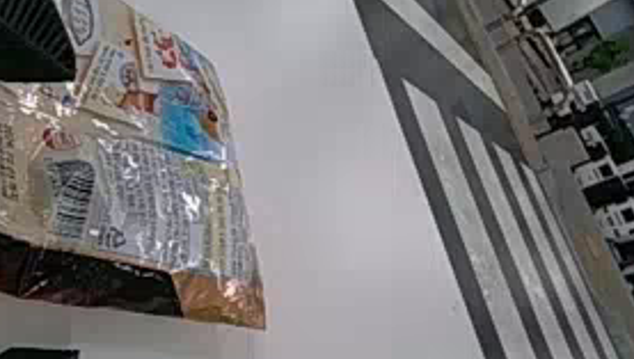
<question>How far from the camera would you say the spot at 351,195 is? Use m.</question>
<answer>Roughly 0.432 metres.</answer>
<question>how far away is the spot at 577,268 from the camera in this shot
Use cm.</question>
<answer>Roughly 575.7 centimetres.</answer>
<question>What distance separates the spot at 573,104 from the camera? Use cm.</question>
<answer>Roughly 848.0 centimetres.</answer>
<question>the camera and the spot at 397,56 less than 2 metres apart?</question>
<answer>No.</answer>
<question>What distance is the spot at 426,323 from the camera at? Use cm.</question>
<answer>Roughly 44.2 centimetres.</answer>
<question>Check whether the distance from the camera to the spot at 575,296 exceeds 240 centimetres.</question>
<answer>Yes.</answer>
